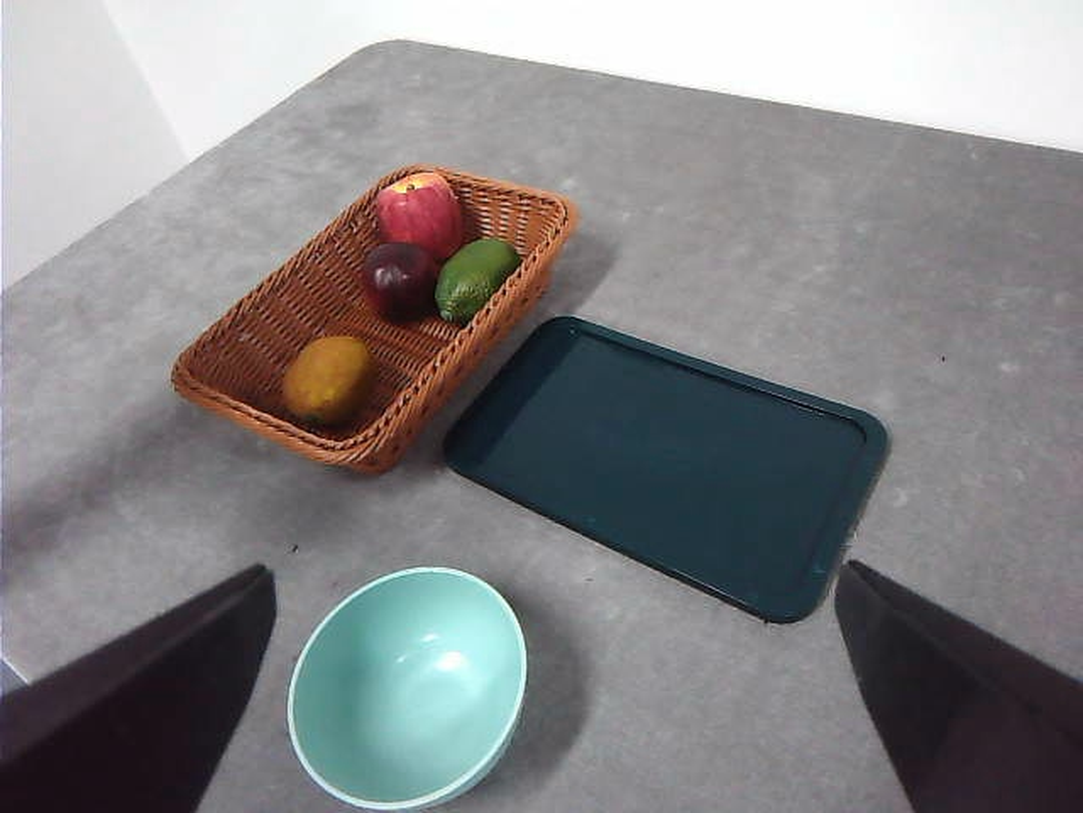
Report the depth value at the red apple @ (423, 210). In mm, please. approximately 616 mm
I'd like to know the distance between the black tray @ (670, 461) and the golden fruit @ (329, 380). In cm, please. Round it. approximately 24 cm
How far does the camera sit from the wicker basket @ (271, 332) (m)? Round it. approximately 0.60 m
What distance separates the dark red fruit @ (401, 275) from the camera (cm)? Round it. approximately 58 cm
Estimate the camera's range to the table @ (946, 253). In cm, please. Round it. approximately 60 cm
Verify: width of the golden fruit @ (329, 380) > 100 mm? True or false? false
